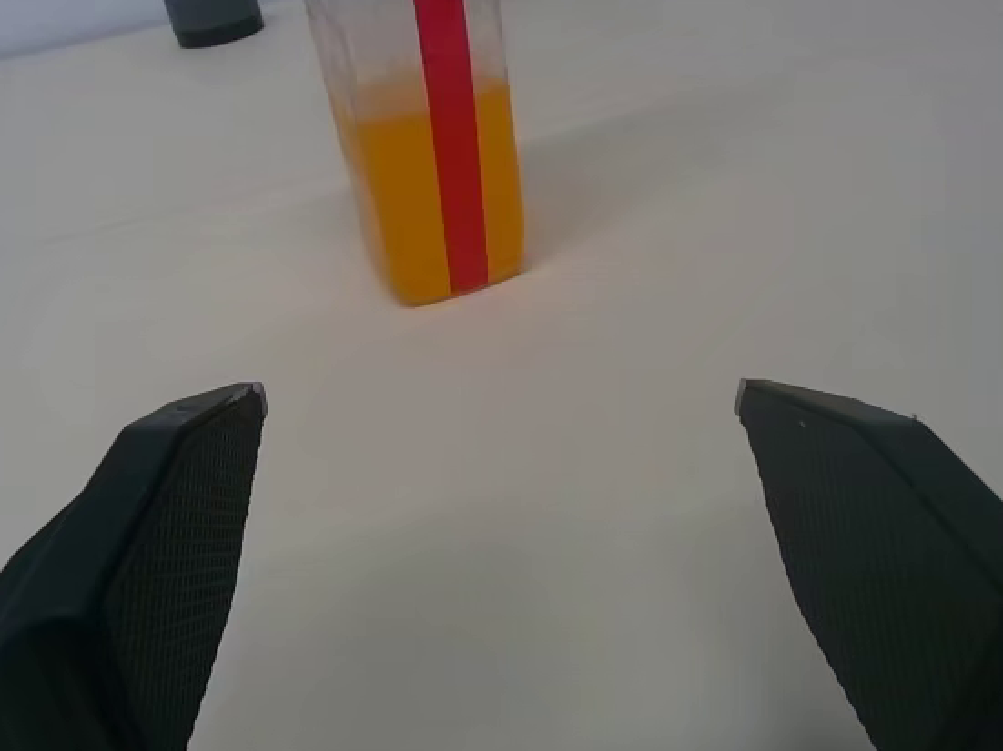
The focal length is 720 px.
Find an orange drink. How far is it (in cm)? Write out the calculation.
Location: (408, 204)
Edges: (333, 107), (508, 88)
Size in the image = sqrt((508 - 333)**2 + (107 - 88)**2) = 176 px
Physical size ~ 4.4 cm
Distance from the camera = focal length * physical size / size in the image = 720 * 4.4 / 176 = 18.0 cm
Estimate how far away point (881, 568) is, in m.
0.070
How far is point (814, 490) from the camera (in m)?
0.082
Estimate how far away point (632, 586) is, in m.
0.117
